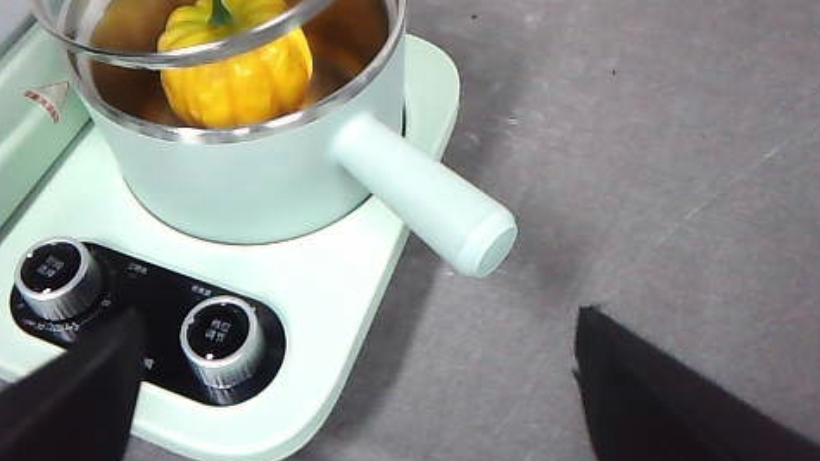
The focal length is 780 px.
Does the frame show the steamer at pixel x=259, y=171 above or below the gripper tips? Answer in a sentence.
The steamer at pixel x=259, y=171 appears above the gripper tips in the frame.
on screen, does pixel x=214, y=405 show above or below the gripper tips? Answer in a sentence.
Pixel x=214, y=405 appears below the gripper tips in the image.
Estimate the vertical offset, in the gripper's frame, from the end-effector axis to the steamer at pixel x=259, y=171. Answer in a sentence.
In the end effector's frame, the vertical correction needed to align with the steamer at pixel x=259, y=171 is 2in down.
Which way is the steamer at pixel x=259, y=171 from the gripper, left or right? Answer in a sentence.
To bring the tool in line with the steamer at pixel x=259, y=171, nudge it left.
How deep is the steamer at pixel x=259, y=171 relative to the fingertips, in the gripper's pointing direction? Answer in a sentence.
Counting only the direction the gripper points, the steamer at pixel x=259, y=171 is ahead of the jaw tips by 8in.
